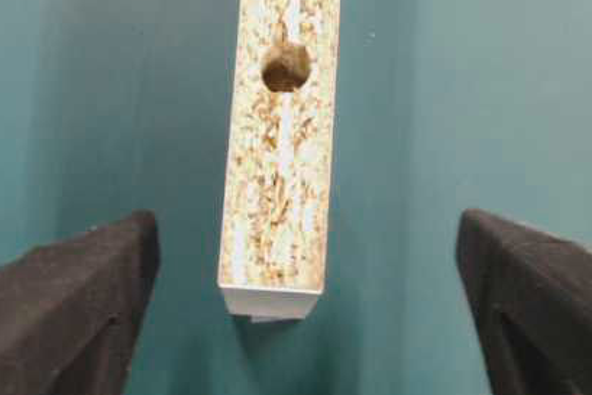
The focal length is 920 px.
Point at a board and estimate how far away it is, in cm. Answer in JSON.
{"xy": [287, 151], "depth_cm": 13.5}
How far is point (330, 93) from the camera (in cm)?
13.7
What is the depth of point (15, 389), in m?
0.088
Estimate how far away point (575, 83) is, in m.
0.193
